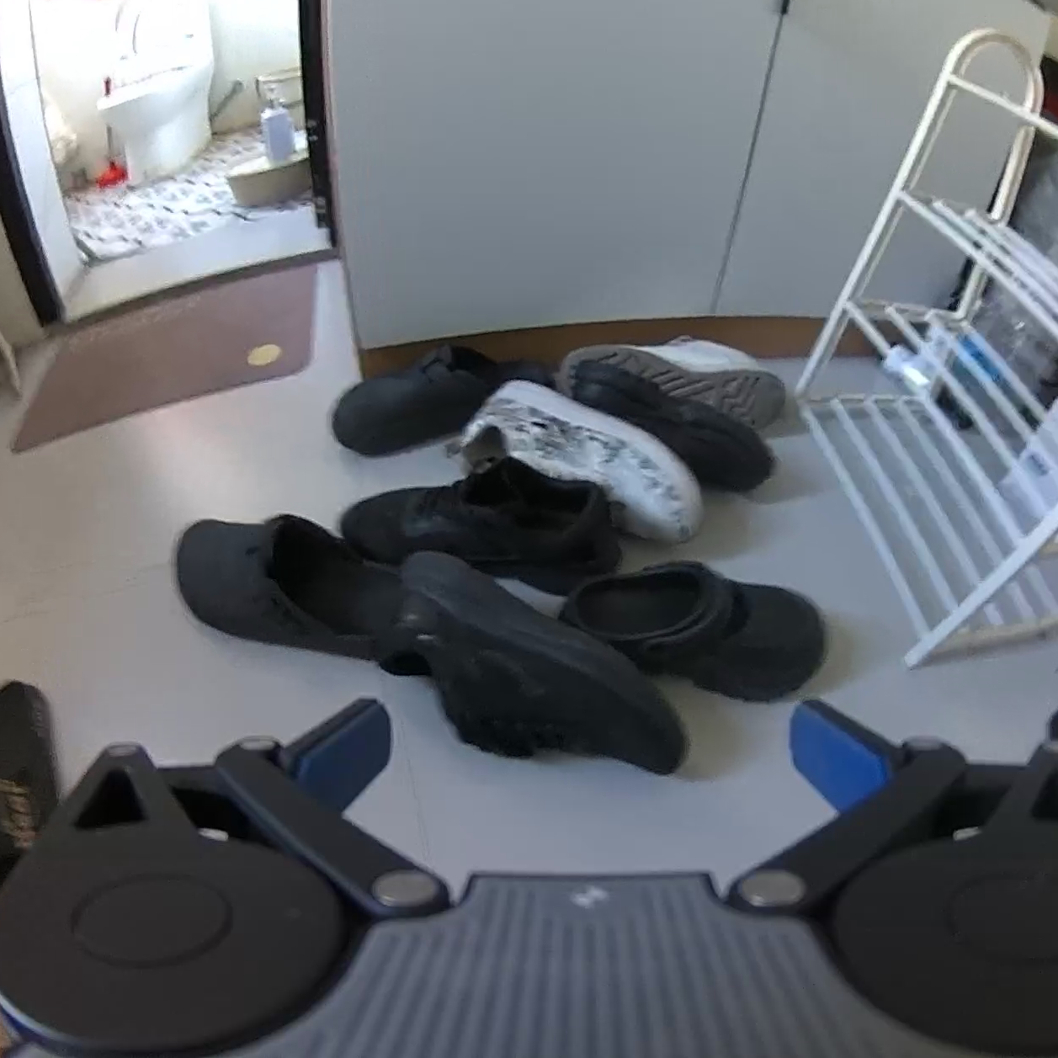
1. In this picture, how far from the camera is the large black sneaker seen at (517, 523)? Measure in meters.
0.609 meters
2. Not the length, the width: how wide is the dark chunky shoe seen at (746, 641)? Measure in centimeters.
10.2 centimeters
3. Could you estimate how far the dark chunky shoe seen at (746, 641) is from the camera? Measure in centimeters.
58.0 centimeters
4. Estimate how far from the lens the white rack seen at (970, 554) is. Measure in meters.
0.803 meters
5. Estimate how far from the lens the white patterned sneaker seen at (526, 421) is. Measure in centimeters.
70.4 centimeters
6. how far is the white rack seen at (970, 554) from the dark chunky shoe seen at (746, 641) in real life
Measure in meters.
0.474 meters
